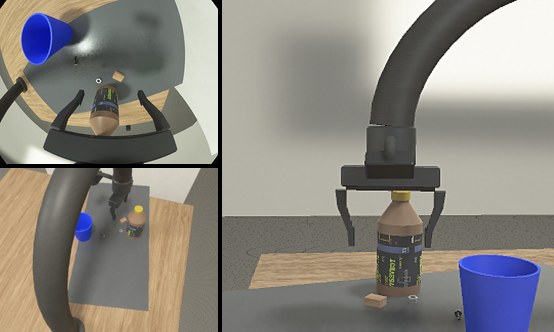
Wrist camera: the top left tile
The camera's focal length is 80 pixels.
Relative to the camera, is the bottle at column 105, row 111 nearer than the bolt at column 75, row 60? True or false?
True.

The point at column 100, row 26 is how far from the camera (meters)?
Approximately 0.153 meters.

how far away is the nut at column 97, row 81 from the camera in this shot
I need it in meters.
Approximately 0.227 meters.

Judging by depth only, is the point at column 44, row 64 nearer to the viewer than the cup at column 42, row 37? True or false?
False.

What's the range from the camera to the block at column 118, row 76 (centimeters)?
Approximately 20.8 centimeters.

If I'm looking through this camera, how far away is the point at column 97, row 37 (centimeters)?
Approximately 16.6 centimeters.

